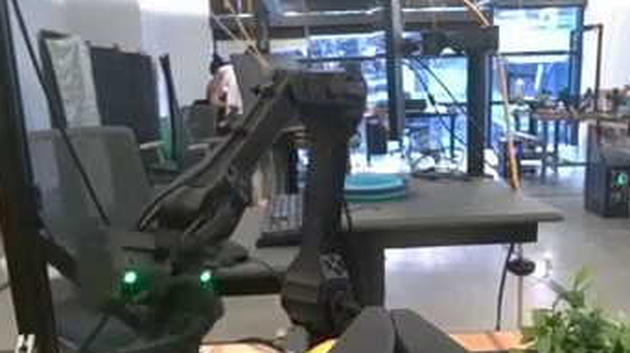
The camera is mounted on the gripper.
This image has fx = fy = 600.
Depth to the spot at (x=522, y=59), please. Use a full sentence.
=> The spot at (x=522, y=59) has a depth from the camera of 17.9ft.
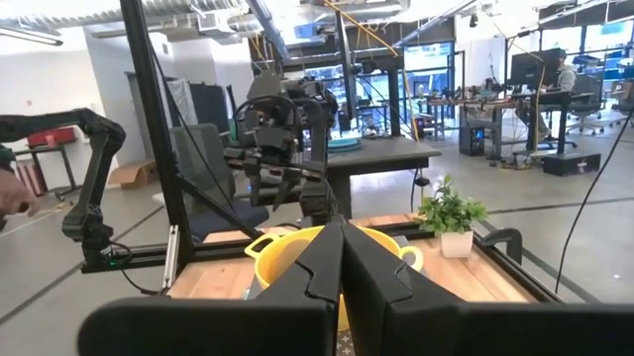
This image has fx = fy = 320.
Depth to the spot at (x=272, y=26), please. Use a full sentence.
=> The spot at (x=272, y=26) has a depth from the camera of 15.1ft.
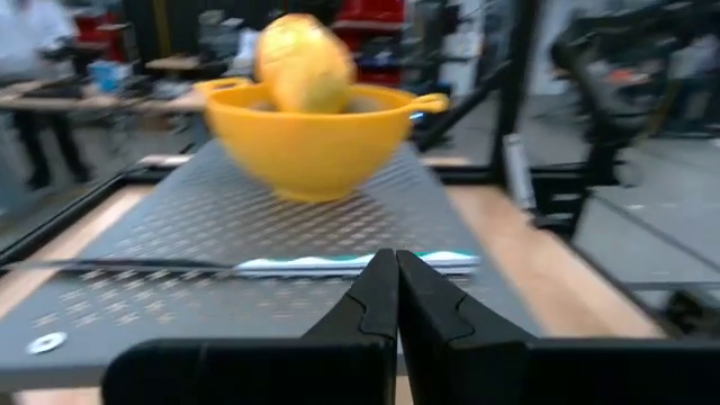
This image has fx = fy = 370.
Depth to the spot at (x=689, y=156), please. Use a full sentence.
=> The spot at (x=689, y=156) has a depth from the camera of 13.5ft.
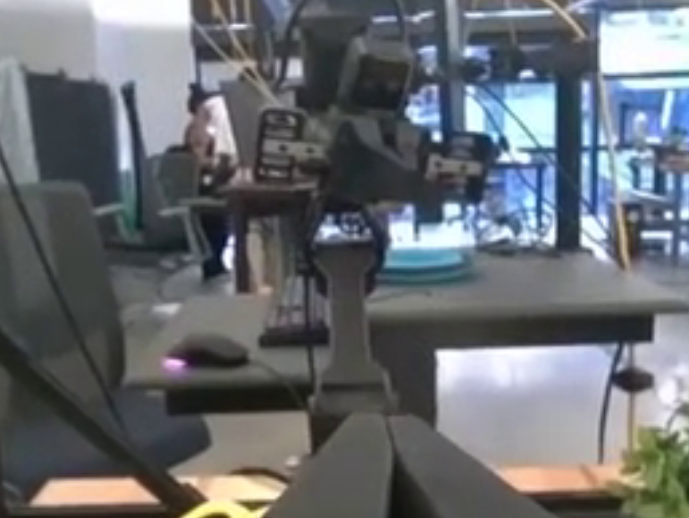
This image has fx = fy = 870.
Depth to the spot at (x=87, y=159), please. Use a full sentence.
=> The spot at (x=87, y=159) has a depth from the camera of 18.4ft.
